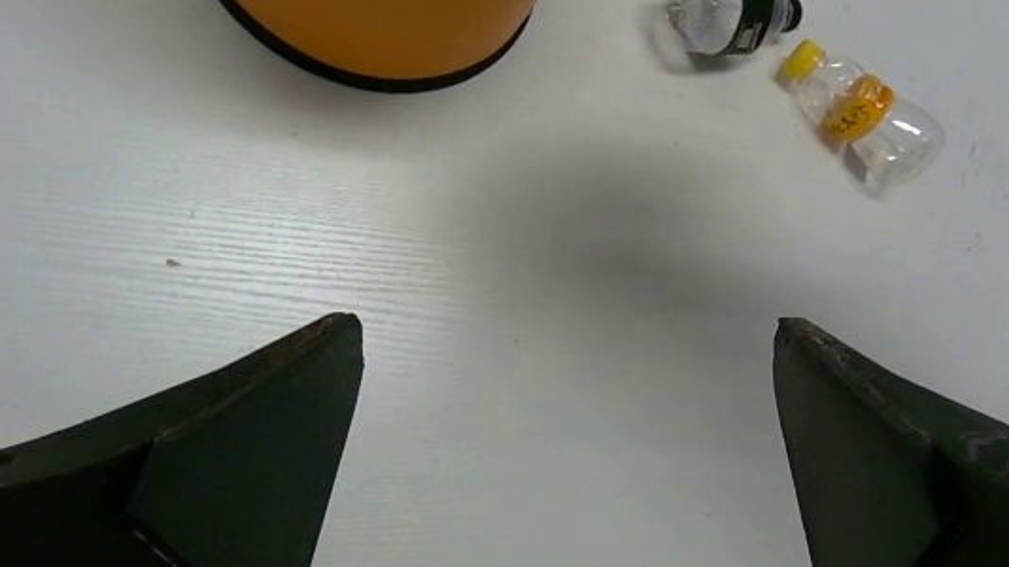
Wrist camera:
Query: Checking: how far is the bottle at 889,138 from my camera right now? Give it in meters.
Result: roughly 0.640 meters
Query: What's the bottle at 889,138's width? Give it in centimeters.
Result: roughly 6.7 centimeters
